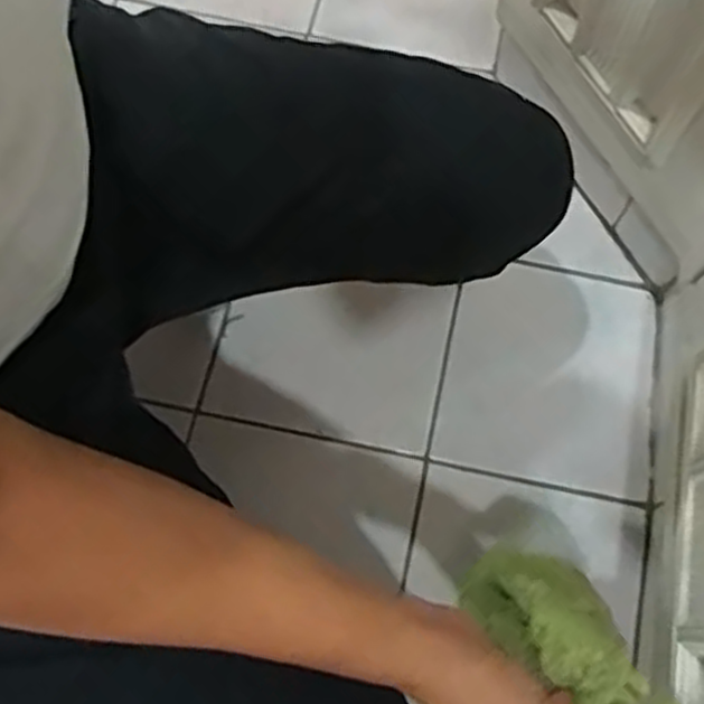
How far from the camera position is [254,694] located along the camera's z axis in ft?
1.566

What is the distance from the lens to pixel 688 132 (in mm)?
577

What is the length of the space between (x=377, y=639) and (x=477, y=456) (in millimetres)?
349

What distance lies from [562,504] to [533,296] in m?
0.191

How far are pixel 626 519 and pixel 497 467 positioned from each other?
0.383 feet

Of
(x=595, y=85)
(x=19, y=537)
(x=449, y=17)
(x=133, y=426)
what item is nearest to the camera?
(x=19, y=537)

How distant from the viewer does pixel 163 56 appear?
0.522m

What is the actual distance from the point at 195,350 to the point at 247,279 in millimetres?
247

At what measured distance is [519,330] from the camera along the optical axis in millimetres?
755

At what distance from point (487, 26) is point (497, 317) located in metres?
0.329

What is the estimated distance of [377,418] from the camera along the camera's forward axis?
2.420 ft

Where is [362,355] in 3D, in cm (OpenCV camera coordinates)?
(1.0, 0.2, 75.3)

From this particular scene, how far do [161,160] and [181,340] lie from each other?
28.6 centimetres

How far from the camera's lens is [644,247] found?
0.771 metres

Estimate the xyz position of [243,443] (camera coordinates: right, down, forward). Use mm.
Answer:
(-91, 77, 724)

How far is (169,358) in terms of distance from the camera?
0.757 meters

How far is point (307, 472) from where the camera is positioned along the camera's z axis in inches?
28.38

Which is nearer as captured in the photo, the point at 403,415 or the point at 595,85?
the point at 595,85

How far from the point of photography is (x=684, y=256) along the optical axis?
0.656 meters

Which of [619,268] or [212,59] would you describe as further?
[619,268]

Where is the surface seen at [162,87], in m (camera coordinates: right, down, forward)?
(-0.114, -0.161, 0.511)

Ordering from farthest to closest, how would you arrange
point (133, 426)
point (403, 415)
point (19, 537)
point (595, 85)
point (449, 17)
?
point (449, 17)
point (403, 415)
point (595, 85)
point (133, 426)
point (19, 537)

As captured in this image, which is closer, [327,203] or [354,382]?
[327,203]
